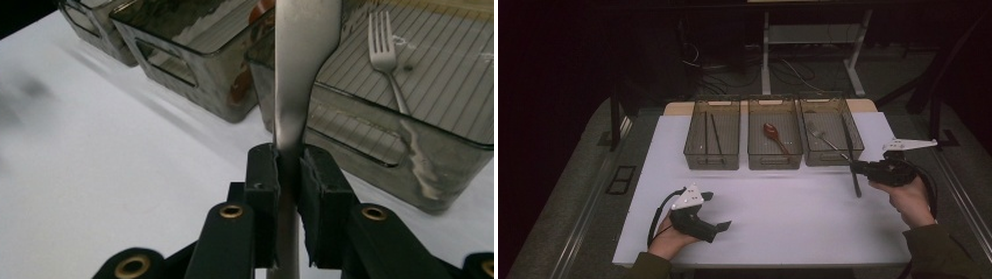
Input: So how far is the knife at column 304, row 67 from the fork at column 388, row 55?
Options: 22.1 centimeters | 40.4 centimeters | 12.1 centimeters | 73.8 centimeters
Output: 22.1 centimeters
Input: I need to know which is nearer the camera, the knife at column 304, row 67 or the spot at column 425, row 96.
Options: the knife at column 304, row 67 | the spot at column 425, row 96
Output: the knife at column 304, row 67
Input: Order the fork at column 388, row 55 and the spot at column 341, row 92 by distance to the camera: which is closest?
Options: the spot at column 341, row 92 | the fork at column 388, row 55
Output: the spot at column 341, row 92
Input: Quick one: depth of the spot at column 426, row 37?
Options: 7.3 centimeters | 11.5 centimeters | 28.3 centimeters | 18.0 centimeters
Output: 28.3 centimeters
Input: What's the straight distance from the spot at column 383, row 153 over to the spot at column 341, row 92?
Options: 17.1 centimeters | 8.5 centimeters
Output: 8.5 centimeters
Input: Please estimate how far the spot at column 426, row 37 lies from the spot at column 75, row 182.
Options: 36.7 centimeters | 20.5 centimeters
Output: 36.7 centimeters
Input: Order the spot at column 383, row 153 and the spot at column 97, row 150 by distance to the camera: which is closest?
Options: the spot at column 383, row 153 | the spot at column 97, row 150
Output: the spot at column 383, row 153
